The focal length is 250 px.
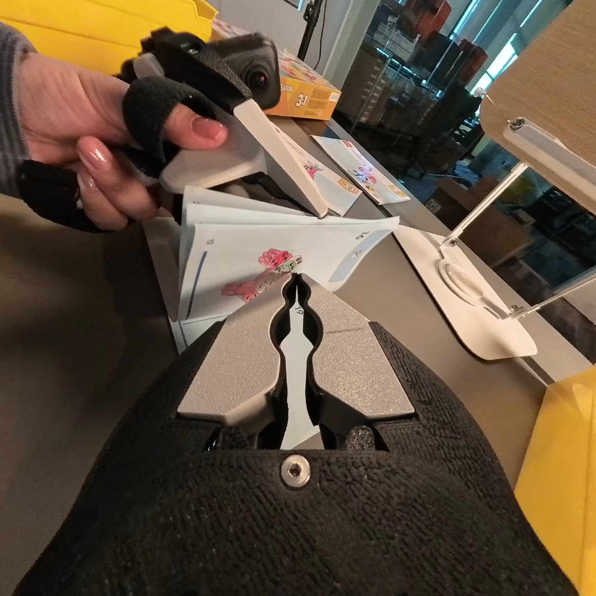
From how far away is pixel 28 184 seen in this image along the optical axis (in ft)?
0.406

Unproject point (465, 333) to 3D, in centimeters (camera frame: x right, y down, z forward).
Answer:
(19.4, 4.1, 28.9)

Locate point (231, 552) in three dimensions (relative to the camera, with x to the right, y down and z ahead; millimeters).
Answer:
(-11, 41, 40)

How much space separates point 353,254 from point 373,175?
0.417 meters

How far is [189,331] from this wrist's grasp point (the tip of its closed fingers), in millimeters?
79

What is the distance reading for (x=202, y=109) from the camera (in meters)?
0.121

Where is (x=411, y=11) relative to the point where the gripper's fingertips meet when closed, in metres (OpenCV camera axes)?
(1.274, -3.197, 2.647)

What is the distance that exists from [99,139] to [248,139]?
3.18 inches

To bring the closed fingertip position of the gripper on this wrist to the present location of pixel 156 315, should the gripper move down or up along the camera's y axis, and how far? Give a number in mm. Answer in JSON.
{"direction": "down", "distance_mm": 25}

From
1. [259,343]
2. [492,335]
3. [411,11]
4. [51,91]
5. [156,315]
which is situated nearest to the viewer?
[259,343]

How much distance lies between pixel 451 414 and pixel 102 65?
0.409m

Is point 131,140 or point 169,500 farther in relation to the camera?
point 131,140

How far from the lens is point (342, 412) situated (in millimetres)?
67

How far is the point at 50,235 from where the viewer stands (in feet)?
0.534

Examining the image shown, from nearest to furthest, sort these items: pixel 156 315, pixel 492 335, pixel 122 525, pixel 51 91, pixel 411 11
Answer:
1. pixel 122 525
2. pixel 51 91
3. pixel 156 315
4. pixel 492 335
5. pixel 411 11

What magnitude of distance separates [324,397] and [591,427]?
264 millimetres

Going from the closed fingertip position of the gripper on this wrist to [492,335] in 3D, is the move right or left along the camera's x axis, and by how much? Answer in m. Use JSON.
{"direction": "right", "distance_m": 0.244}

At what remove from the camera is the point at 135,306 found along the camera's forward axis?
15.8cm

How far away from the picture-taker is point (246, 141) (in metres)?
0.119

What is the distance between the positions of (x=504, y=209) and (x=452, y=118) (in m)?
1.301

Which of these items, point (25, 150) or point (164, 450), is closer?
point (164, 450)

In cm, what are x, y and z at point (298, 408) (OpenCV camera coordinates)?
(0.0, 7.2, 16.2)

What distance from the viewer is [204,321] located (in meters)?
0.170

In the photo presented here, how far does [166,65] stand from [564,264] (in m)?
4.608

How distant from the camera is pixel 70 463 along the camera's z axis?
4.25 inches

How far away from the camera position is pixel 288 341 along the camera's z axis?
7.43 inches
